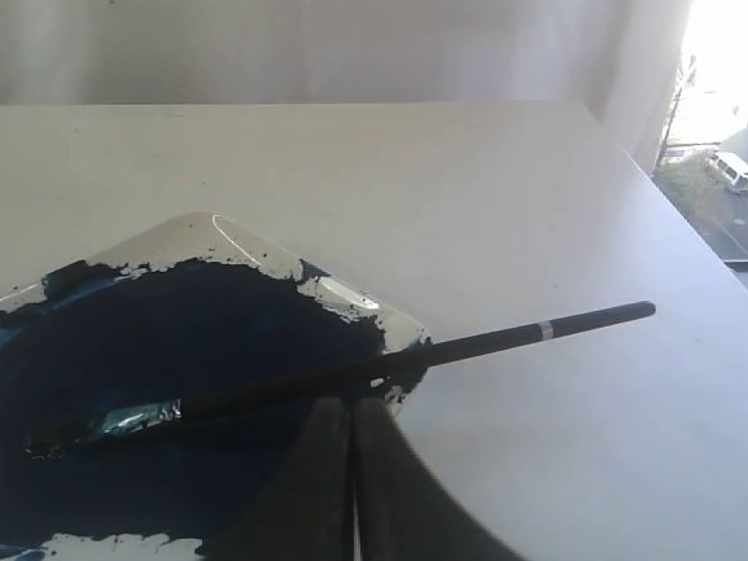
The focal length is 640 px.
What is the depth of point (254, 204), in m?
0.521
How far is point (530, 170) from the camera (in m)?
0.566
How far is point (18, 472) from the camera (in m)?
0.303
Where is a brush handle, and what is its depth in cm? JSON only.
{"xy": [318, 382], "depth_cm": 33.0}
